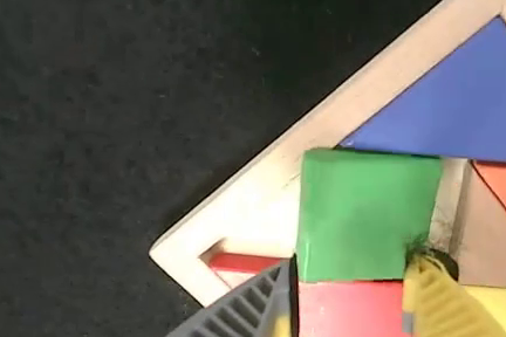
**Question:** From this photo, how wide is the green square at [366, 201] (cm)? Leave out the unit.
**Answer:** 3.3

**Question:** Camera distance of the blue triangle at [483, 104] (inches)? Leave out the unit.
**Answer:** 4.9

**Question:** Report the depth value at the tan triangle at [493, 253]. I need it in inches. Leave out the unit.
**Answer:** 5.6

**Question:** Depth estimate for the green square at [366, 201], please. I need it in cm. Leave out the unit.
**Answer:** 12.9

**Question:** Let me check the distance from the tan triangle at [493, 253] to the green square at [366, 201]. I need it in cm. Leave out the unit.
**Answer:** 4.1

